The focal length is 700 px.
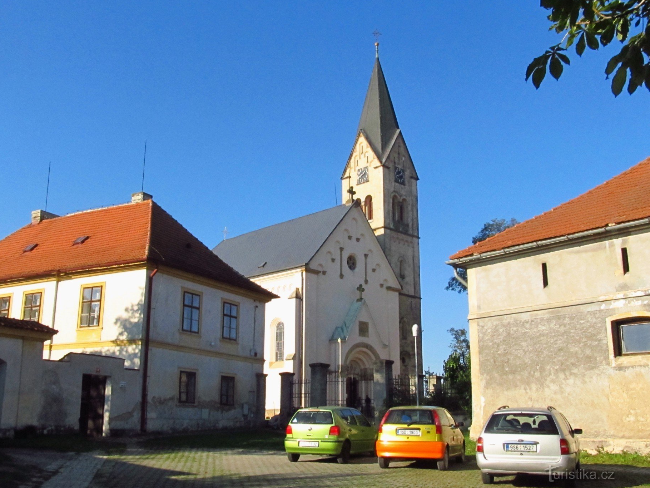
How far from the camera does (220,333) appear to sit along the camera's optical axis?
89.6ft

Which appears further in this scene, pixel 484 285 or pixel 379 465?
pixel 484 285

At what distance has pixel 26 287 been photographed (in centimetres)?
2737

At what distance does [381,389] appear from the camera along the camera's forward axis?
27872 mm

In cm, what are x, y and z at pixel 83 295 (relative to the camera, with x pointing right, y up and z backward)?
(-906, -191, -2588)

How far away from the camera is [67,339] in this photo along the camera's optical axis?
2584 centimetres

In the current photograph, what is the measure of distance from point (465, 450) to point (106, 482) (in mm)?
9852

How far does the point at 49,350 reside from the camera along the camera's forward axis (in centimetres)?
2605

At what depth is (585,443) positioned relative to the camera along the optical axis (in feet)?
57.4

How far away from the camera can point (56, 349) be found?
2610cm

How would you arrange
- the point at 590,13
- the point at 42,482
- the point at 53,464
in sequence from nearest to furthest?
the point at 590,13, the point at 42,482, the point at 53,464

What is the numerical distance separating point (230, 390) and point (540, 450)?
1740 centimetres

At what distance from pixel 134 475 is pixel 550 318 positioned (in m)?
11.3

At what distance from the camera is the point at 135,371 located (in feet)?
75.7

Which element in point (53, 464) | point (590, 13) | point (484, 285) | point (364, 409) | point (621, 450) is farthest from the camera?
point (364, 409)

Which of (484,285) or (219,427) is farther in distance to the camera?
(219,427)

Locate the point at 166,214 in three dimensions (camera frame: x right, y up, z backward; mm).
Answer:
(-6745, 1246, -29510)

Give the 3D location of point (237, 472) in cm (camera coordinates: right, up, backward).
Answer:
(-181, -470, -1425)

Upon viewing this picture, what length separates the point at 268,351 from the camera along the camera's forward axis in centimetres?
4180

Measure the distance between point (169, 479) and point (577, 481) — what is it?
754 cm

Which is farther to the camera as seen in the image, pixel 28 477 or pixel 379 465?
pixel 379 465

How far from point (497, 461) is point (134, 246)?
56.8 ft

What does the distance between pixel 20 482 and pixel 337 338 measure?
30716mm
